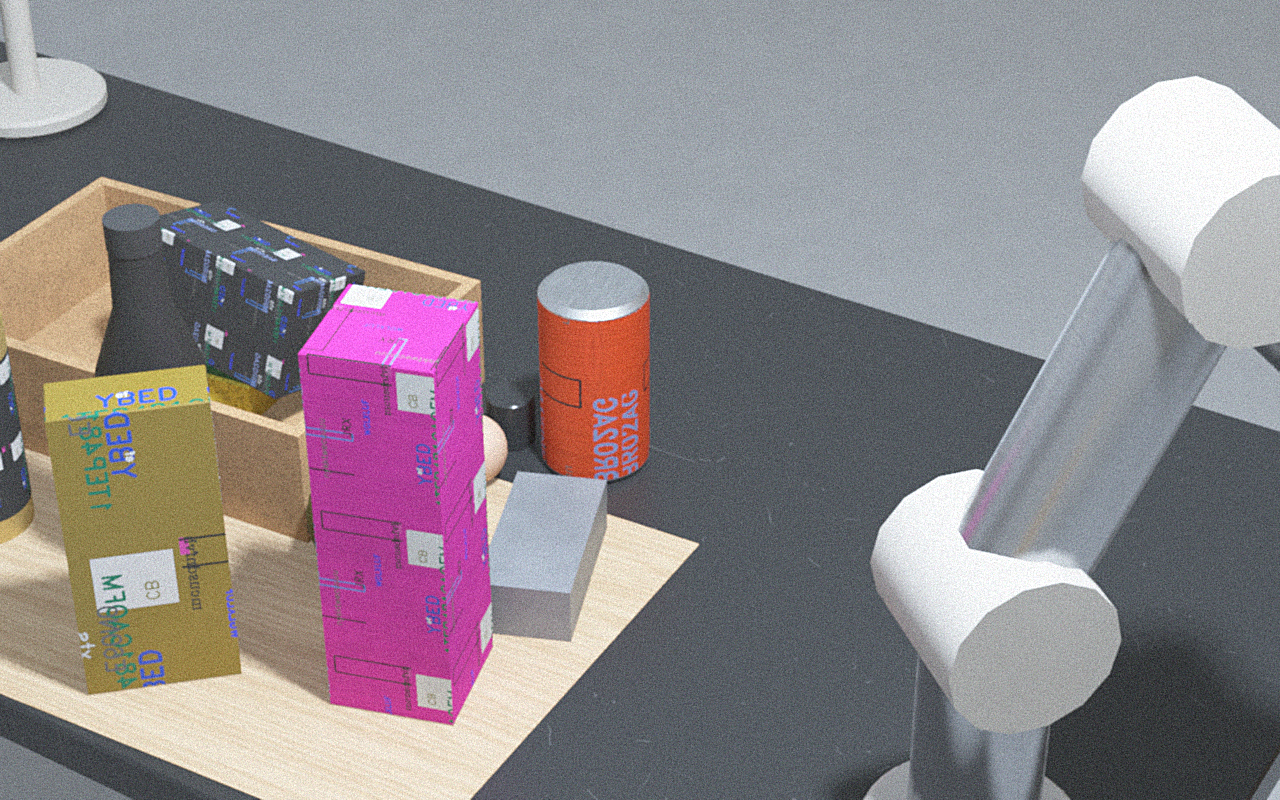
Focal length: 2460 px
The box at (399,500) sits 1.23 m from the camera.
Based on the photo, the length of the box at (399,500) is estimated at 0.23 m.
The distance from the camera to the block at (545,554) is 1.37 m.
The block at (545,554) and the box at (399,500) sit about 0.16 m from each other.
